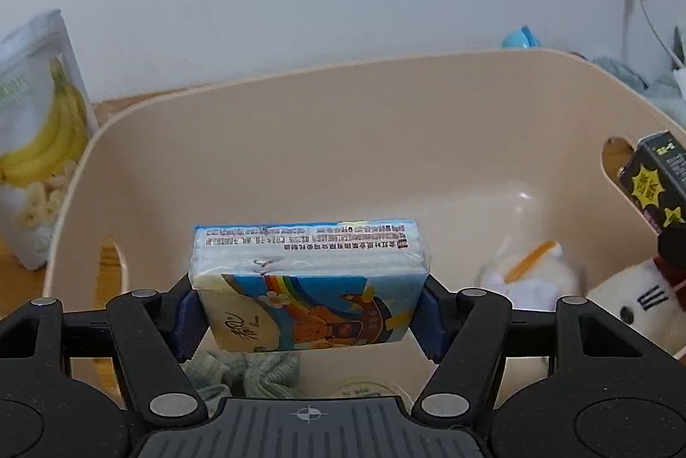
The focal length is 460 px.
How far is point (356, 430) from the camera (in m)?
0.06
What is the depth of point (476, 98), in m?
0.28
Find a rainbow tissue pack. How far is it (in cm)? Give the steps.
Pixel: (319, 284)
Edge pixels: (197, 290), (424, 281)
Size in the image = √((424 − 197)² + (290 − 281)²) = 227 px
True size ≈ 5.8 cm
Depth = focal length × true size / size in the image = 460 × 5.8 / 227 = 11.8 cm
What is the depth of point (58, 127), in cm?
28.7
